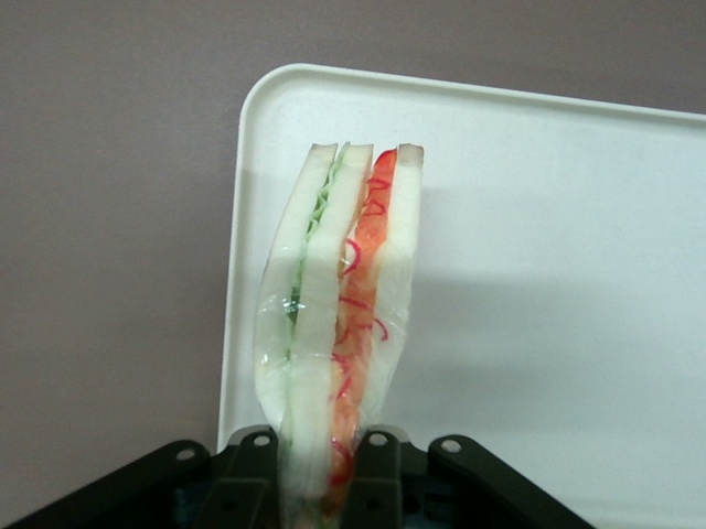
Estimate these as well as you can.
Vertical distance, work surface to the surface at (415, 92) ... 0 centimeters
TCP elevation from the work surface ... 10 centimeters
